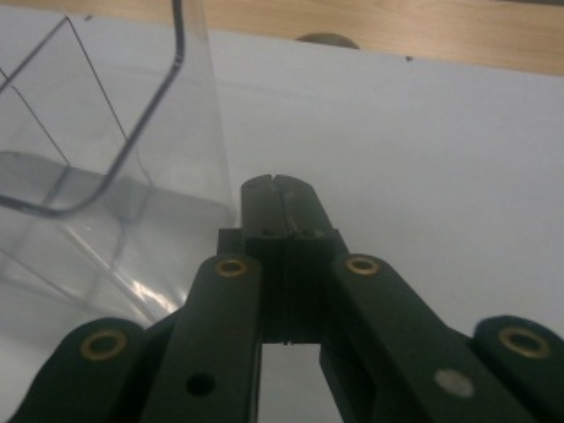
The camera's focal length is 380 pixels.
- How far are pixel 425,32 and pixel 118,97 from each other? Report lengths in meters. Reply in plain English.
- Looks like 0.202 m.
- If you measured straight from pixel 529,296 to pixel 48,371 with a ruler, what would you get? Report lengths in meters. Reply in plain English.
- approx 0.159 m
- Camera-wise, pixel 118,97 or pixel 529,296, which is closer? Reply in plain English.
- It's pixel 529,296.
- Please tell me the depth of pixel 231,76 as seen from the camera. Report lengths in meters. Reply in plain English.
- It's about 0.212 m away.
